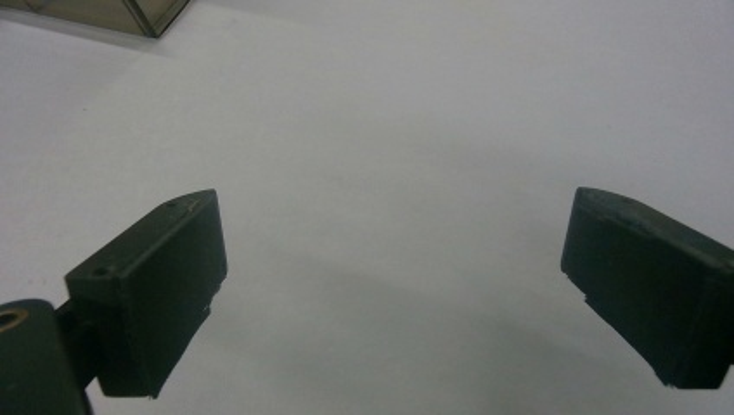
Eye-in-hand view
Input: Tell me how far into the scene the spot at pixel (x=288, y=130) sits, measured from the camera. Report lengths in centimetres. Just the number.
Output: 15.9
Input: What distance separates the spot at pixel (x=468, y=389) from the camera in centimetres? Just the number.
Output: 10.8
Input: Is the distance from the camera to the spot at pixel (x=258, y=38) greater than the distance to the spot at pixel (x=30, y=344)?
Output: yes
Input: How much distance lies between the spot at pixel (x=288, y=130) and the spot at pixel (x=30, y=33), point to point in centimetres? Just the number.
Output: 16.0
Input: Say the depth of the spot at pixel (x=480, y=312). Report lengths in centimetres. Just the number.
Output: 11.9
Input: does the camera sit more than 8.2 centimetres from the spot at pixel (x=30, y=33)
Output: yes
